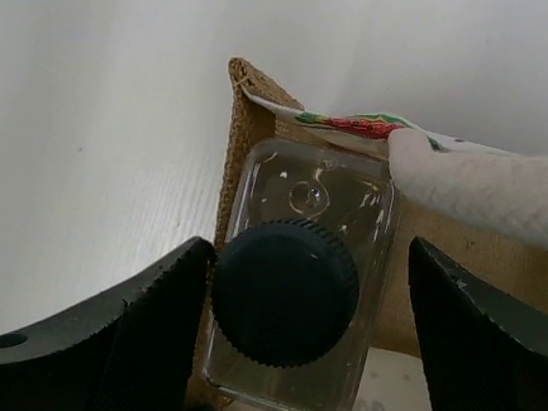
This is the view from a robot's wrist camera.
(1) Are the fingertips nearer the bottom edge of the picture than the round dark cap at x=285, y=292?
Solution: no
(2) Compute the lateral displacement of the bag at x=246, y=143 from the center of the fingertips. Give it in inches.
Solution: 0.7 in left
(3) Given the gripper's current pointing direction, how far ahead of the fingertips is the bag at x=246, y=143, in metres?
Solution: 0.020 m
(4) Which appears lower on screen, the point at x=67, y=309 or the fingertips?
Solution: the point at x=67, y=309
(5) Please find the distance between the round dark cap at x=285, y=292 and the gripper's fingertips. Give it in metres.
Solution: 0.036 m
